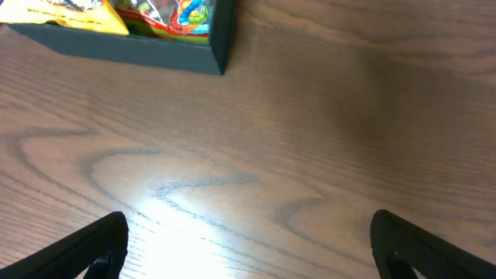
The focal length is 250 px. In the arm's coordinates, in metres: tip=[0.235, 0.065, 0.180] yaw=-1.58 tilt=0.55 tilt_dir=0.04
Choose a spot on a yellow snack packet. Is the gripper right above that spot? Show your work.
Yellow snack packet: pixel (90, 15)
Going straight down, the gripper lands at: (251, 190)
Gap right in the picture ≈ -0.144 m
Gap up in the picture ≈ 0.162 m
Picture right, in the arm's axes = (cos(yaw), sin(yaw)) = (cos(-1.58), sin(-1.58)) = (-0.009, -1.000)
Picture up, in the arm's axes = (-sin(yaw), cos(yaw)) = (1.000, -0.009)
Move = gap right · picture right + gap up · picture up = -0.144 · (-0.009, -1.000) + 0.162 · (1.000, -0.009) = (0.163, 0.143) m
New position = tip + move = (0.235, 0.065) + (0.163, 0.143) = (0.398, 0.208) m
Distance to move = √(0.163² + 0.143²) = 0.217 m
Lined up (within 0.02 m)? 0.217 ≥ 0.02, so no
